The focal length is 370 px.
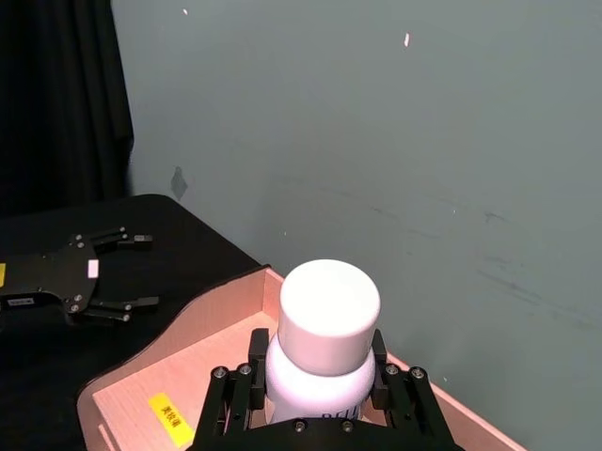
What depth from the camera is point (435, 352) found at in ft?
1.419

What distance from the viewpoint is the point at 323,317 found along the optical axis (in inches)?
4.65

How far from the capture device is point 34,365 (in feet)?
1.312

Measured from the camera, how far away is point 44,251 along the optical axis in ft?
1.951

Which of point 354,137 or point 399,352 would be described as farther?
point 399,352

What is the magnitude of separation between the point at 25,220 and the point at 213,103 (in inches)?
16.16

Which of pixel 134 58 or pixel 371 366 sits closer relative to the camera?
pixel 371 366

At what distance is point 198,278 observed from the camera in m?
0.580

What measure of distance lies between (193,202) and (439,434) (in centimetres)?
72.0

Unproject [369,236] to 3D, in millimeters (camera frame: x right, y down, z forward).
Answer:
(88, 13, 462)

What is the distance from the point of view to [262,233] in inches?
24.51

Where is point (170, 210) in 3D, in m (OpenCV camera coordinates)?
(-0.268, -0.031, 0.775)

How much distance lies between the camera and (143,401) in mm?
287

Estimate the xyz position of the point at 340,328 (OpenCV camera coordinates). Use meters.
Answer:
(0.013, 0.032, 0.115)

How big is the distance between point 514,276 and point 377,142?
197 millimetres

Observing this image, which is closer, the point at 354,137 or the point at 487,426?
the point at 487,426

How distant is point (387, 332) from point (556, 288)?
20.8 cm

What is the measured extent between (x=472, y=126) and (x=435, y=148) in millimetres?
42

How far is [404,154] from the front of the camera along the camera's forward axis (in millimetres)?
399

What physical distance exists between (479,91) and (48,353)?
0.527 meters

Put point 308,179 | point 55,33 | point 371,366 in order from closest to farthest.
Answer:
point 371,366
point 308,179
point 55,33

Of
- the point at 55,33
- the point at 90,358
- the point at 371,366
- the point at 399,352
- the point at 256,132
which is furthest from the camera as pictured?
the point at 55,33

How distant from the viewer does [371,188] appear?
1.449 ft
